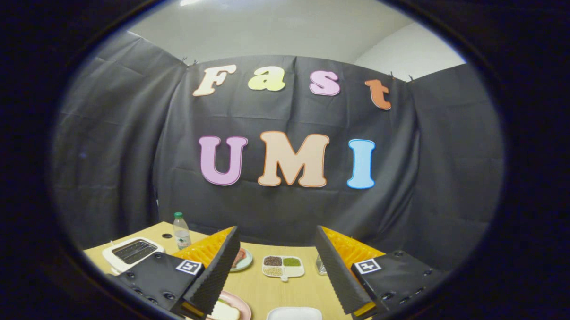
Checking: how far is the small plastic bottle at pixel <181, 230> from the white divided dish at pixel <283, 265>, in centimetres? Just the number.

41.9

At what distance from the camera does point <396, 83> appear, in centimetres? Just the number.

85.5

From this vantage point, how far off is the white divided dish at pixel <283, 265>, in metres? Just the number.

0.465

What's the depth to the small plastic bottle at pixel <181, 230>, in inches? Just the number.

16.2

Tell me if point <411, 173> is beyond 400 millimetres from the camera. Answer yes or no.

yes

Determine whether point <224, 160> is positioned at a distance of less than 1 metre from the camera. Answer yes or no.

yes

